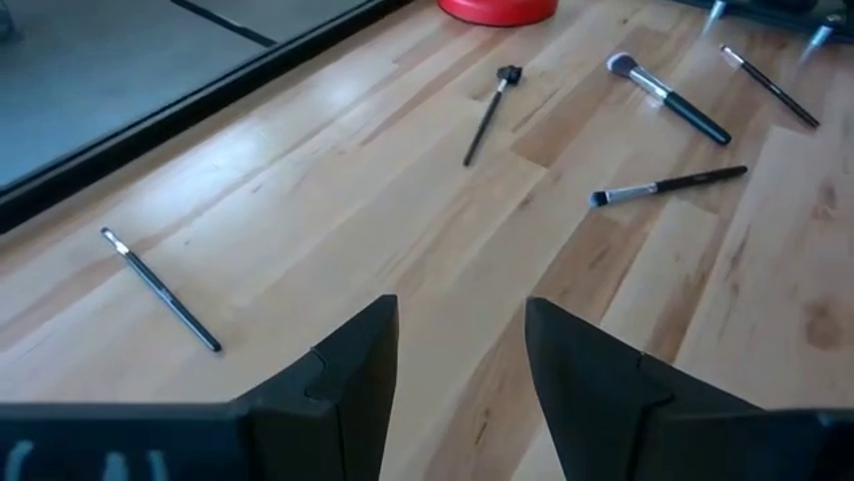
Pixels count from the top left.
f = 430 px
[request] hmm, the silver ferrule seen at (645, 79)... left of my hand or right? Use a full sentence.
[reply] Relative to the end effector, the silver ferrule seen at (645, 79) falls on the right.
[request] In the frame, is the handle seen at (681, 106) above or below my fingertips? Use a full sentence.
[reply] The handle seen at (681, 106) appears above the fingertips in the frame.
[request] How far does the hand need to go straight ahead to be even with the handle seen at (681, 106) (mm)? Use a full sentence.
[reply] Projected onto the approach axis, the distance from the fingertips to the handle seen at (681, 106) comes to 306 mm.
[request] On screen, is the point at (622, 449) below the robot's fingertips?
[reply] Yes.
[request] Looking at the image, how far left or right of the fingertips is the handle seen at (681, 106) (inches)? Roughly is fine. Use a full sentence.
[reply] The left/right displacement of the handle seen at (681, 106) relative to the tool tip is 8 in right.
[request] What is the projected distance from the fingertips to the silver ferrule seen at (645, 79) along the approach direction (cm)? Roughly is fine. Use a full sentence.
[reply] Along the gripper's pointing direction, the silver ferrule seen at (645, 79) lies ahead of the fingertips by 34 cm.
